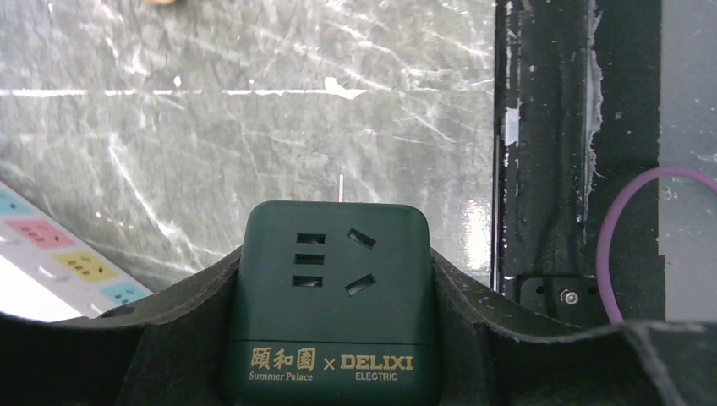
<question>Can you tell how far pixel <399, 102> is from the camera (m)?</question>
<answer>I'd estimate 0.290 m.</answer>
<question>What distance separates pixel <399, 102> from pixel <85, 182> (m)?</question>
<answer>Best guess: 0.266 m.</answer>
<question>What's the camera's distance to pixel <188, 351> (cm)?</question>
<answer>Roughly 7.9 cm from the viewpoint.</answer>
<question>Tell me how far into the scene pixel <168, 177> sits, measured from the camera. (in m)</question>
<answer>Roughly 0.297 m.</answer>
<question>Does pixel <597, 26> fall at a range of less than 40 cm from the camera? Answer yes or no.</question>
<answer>Yes</answer>
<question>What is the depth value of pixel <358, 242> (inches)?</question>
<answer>It's about 4.1 in away.</answer>
